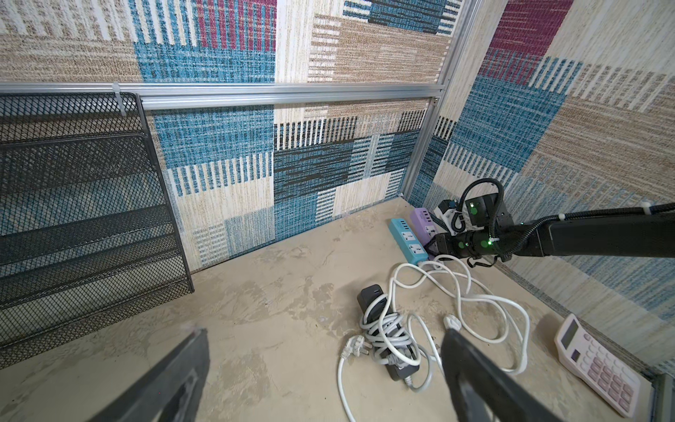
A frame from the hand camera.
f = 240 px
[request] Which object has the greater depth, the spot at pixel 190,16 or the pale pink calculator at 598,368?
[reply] pale pink calculator at 598,368
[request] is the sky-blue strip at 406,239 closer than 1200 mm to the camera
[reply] yes
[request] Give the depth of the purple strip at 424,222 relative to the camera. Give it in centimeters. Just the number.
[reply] 74.1
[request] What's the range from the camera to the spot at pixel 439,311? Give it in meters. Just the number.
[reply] 0.559
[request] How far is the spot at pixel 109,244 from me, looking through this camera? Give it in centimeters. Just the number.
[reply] 40.7
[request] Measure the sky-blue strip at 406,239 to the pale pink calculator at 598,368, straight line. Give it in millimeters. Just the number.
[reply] 447
